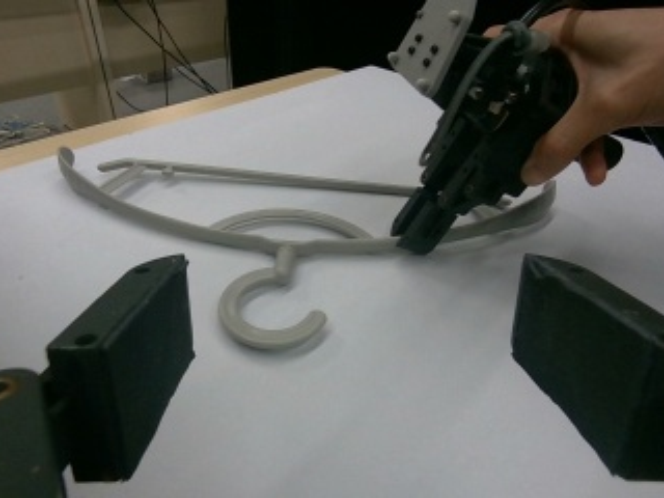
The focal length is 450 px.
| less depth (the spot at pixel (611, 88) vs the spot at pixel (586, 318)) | spot at pixel (586, 318) |
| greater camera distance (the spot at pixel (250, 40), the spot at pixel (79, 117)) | spot at pixel (79, 117) |
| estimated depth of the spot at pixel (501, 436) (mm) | 218 |
